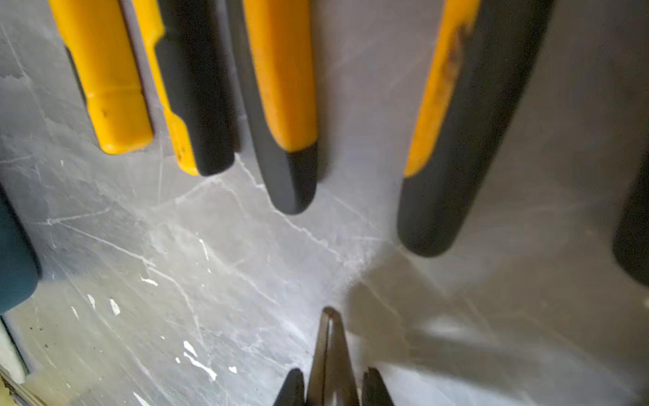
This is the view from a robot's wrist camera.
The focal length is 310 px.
Q1. So how far away from us is the point at (x=509, y=254) in this picture (mm)?
A1. 71 millimeters

Q2. Give the range difference of the point at (x=257, y=400) relative to the point at (x=326, y=267). I need it in mm.
A2. 50 millimeters

Q3. Which of these is closer to the viewer: the point at (x=250, y=242) or the point at (x=338, y=70)?
A3. The point at (x=338, y=70)

Q4. how far is the point at (x=367, y=80) from the point at (x=257, y=400) in real life
I need it in mm.
A4. 144 millimeters

Q5. please estimate depth for the point at (x=367, y=80)
I need it in mm.
A5. 72 millimeters

